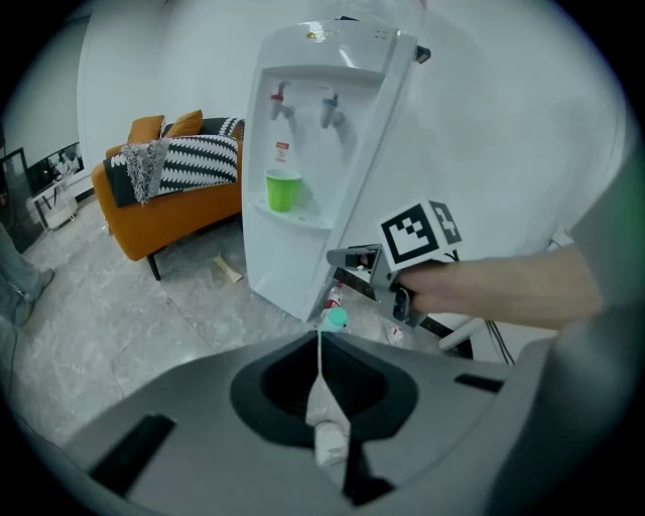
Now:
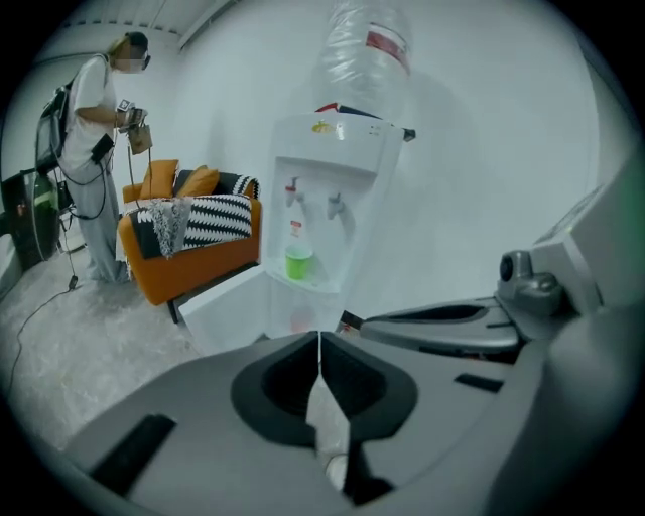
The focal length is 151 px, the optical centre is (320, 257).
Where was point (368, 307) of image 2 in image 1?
hidden
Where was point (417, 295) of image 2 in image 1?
hidden
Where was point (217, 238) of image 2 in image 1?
[197, 181]
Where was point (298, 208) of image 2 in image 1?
[286, 125]
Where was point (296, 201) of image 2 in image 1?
[284, 115]
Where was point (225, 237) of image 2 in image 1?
[206, 180]
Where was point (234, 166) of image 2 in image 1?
[221, 110]
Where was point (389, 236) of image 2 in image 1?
[393, 179]
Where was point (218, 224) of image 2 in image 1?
[198, 165]
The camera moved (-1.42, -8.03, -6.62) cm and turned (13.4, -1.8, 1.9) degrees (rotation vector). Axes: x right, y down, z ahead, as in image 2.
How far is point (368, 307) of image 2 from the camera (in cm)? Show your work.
Match in image 1: hidden, so can't triangulate
Depth ≈ 73.3 cm
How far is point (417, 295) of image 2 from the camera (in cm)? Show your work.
Match in image 1: hidden, so can't triangulate
Depth ≈ 59.6 cm
